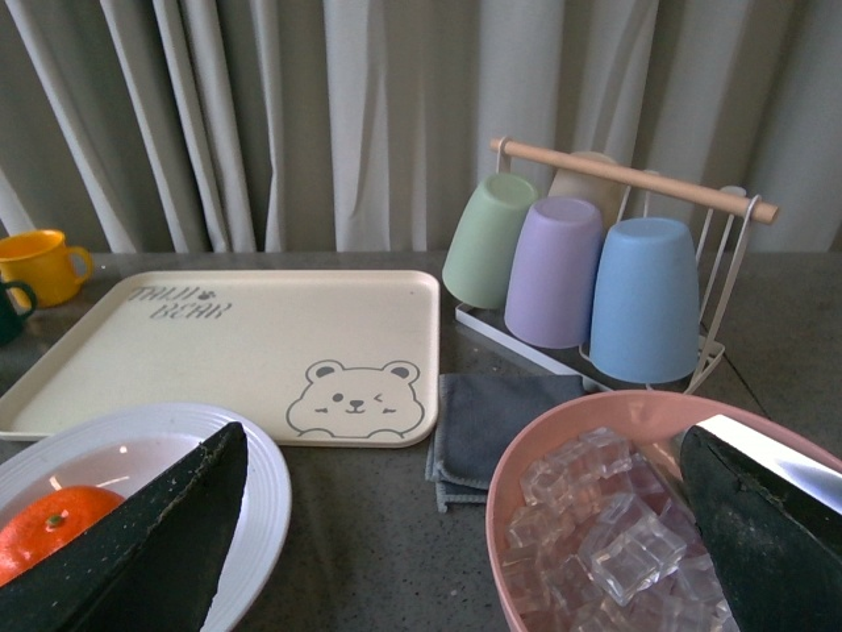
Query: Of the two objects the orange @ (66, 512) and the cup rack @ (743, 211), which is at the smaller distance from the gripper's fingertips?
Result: The orange
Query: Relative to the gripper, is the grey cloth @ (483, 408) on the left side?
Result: No
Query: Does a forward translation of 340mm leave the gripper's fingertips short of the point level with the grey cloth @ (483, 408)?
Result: No
